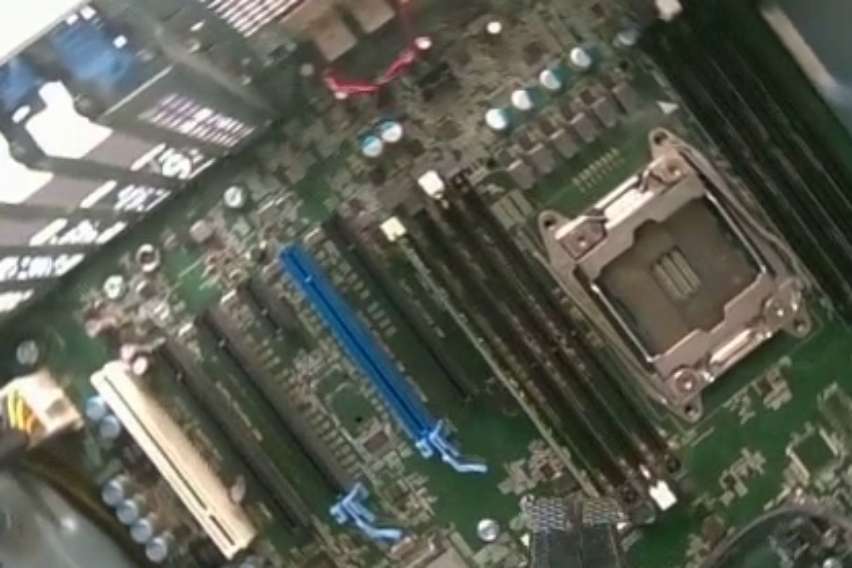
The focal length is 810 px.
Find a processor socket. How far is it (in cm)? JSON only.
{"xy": [667, 258], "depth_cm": 33.1}
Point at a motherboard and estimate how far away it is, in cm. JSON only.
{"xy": [589, 256], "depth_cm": 32.2}
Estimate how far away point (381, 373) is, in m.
0.317
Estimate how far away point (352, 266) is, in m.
0.319
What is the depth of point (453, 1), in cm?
32.9
